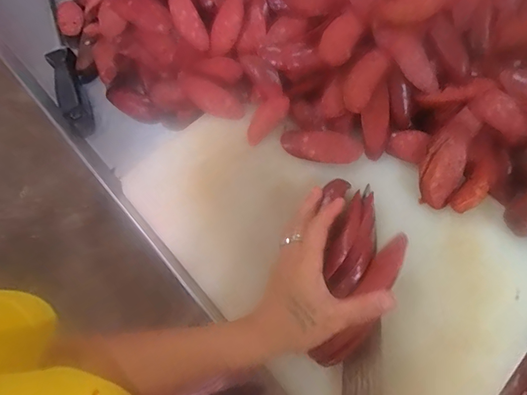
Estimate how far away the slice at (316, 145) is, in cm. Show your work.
Edge pixels: (281, 145), (363, 149)
Physical span ≈ 10.0 cm
Apparent span = √((363 − 281)² + (149 − 145)²) = 82 px
Focal length ≈ 390 px
Distance = focal length × physical span / apparent span = 390 × 10.0 / 82 = 47.6 cm
